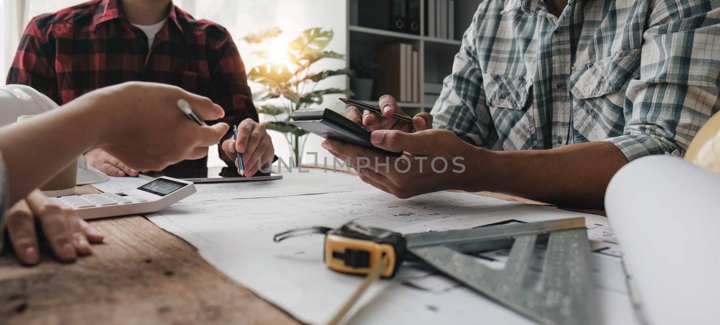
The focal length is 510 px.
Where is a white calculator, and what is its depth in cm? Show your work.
Pixel: (130, 199)
Opposite edges: (52, 199), (194, 189)
Span in the image = √((194 - 52)² + (199 - 189)²) = 142 px
Actual span ≈ 17.1 cm
Depth = focal length × actual span / span in the image = 510 × 17.1 / 142 = 61.4 cm
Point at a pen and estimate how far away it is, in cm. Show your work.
Pixel: (374, 109)
Opposite edges: (340, 99), (412, 121)
Span in the image = √((412 - 340)² + (121 - 99)²) = 75 px
Actual span ≈ 12.2 cm
Depth = focal length × actual span / span in the image = 510 × 12.2 / 75 = 83.0 cm
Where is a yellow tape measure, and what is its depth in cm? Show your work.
Pixel: (357, 248)
Opposite edges: (275, 235), (403, 255)
Span in the image = √((403 - 275)² + (255 - 235)²) = 130 px
Actual span ≈ 10.1 cm
Depth = focal length × actual span / span in the image = 510 × 10.1 / 130 = 39.6 cm
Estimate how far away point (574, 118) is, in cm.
100.3
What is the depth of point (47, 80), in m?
1.249
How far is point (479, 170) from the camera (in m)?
0.718
